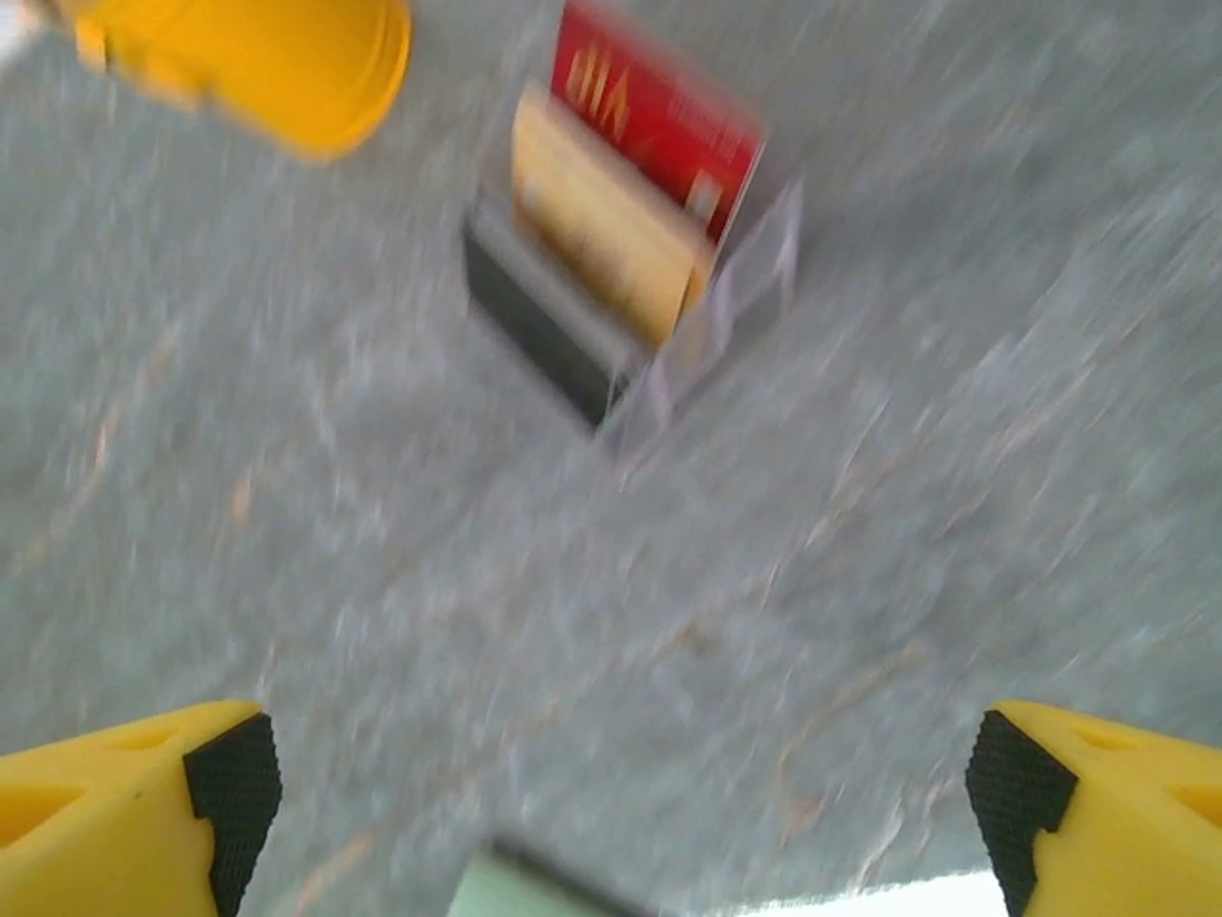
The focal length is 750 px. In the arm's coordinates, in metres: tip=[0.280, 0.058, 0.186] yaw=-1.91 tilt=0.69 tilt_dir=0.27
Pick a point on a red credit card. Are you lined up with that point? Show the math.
Red credit card: pixel (669, 119)
Going straight down, the gripper lands at: (839, 603)
Offset right in the picture: about -0.035 m
Offset up in the picture: about 0.146 m
Picture right, in the arm's axes = (cos(yaw), sin(yaw)) = (cos(-1.91), sin(-1.91)) = (-0.333, -0.943)
Picture up, in the arm's axes = (-sin(yaw), cos(yaw)) = (0.943, -0.333)
Move = offset right * picture right + offset up * picture up = -0.035 * (-0.333, -0.943) + 0.146 * (0.943, -0.333) = (0.149, -0.016) m
Target = tip + move = (0.280, 0.058) + (0.149, -0.016) = (0.429, 0.042) m
Distance to move = sqrt(0.149^2 + (-0.016)^2) = 0.150 m
Lined up (within 0.02 m)? 0.150 >= 0.02, so no
